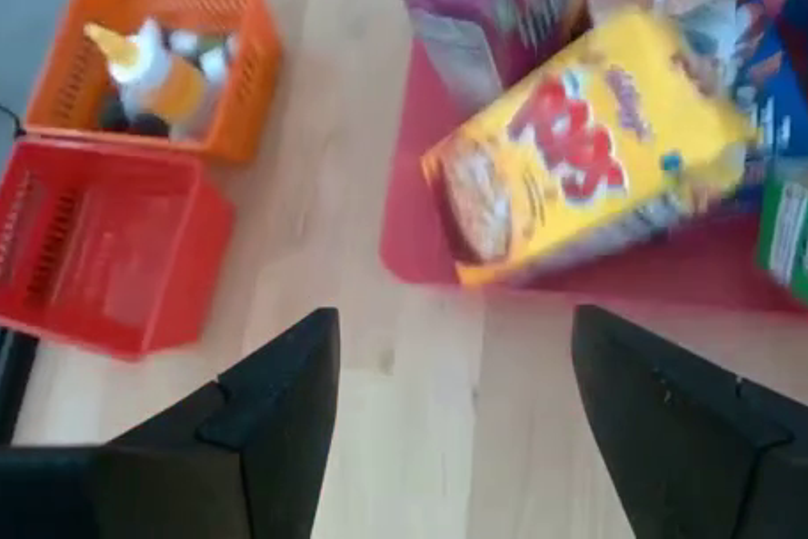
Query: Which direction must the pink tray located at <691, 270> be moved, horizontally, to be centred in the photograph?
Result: left
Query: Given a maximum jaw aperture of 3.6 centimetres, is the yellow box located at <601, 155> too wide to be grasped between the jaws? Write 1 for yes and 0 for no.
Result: 1
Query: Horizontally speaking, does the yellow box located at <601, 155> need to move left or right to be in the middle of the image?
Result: left
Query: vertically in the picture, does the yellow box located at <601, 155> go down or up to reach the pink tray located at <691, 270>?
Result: down
